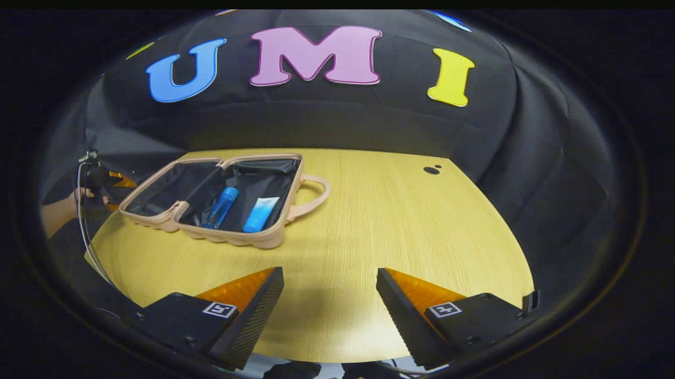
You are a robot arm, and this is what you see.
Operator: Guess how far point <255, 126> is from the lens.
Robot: Approximately 0.567 metres
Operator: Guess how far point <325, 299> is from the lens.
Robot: Approximately 0.215 metres
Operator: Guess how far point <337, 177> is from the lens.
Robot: Approximately 0.499 metres
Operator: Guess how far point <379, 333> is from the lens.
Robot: Approximately 0.164 metres
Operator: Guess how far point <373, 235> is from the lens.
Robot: Approximately 0.329 metres
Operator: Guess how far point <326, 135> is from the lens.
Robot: Approximately 0.609 metres
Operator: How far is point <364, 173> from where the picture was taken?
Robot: Approximately 0.522 metres
